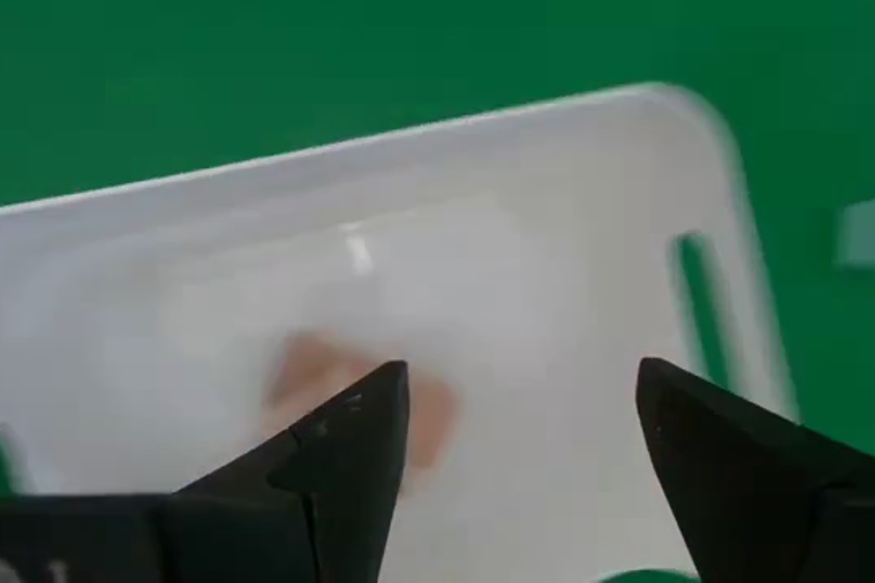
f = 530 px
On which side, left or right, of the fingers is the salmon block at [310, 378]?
left
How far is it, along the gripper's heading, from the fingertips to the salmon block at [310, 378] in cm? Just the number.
7
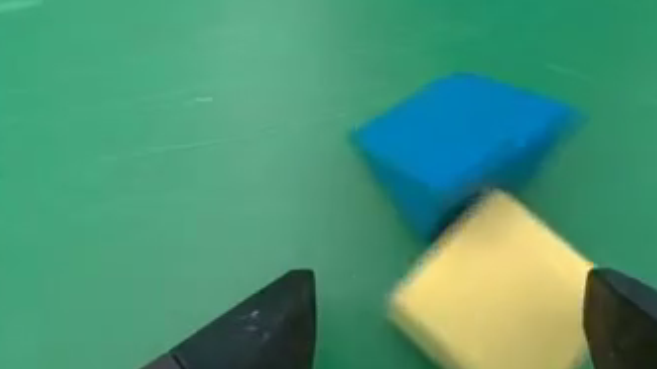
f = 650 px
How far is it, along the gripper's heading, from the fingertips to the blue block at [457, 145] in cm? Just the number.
2
